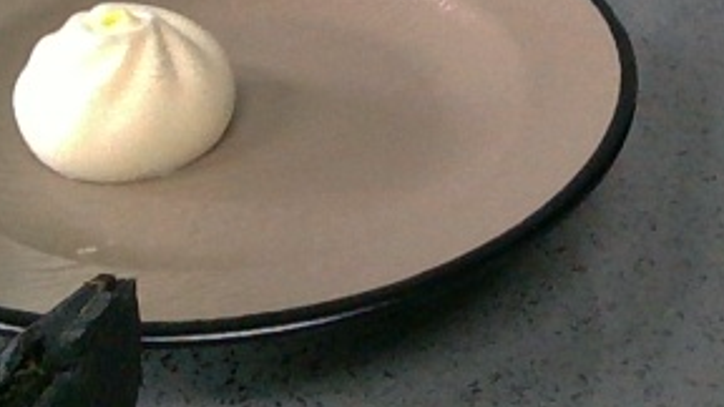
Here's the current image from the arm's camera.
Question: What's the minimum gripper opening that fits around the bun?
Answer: To grasp the bun, the gripper must open about 0.058m.

